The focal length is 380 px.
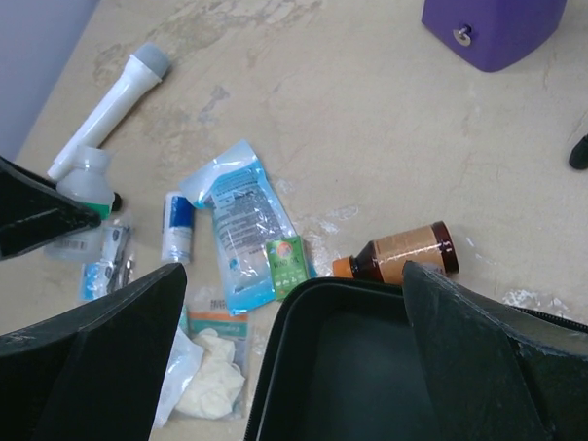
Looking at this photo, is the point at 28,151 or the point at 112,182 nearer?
the point at 112,182

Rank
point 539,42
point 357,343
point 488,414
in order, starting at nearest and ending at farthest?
1. point 488,414
2. point 357,343
3. point 539,42

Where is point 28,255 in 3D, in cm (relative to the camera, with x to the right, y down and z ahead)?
(-36.9, 4.9, 52.7)

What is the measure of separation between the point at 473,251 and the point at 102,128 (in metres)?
0.489

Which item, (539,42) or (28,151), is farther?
(28,151)

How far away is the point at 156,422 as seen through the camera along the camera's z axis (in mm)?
362

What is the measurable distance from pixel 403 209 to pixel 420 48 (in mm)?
186

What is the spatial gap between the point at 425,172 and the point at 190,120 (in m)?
0.306

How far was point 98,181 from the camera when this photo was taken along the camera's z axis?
33.1cm

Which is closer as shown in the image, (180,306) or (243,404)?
(180,306)

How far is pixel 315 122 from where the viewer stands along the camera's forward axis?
42.7cm

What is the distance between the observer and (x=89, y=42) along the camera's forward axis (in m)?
0.657

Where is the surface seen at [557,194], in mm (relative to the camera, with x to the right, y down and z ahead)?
(219, -22, 315)

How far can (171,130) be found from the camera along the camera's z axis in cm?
50.5

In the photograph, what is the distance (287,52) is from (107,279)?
1.155ft

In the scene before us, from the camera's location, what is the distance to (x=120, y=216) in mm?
487

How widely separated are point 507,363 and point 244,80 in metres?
0.474

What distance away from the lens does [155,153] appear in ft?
1.649

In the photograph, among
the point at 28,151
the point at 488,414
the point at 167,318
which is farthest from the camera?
the point at 28,151

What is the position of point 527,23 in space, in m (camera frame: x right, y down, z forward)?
(0.205, -0.173, 0.334)

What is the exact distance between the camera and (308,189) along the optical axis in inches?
15.81

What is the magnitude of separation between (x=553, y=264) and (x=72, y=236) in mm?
391

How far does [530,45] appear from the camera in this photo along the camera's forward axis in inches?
14.00
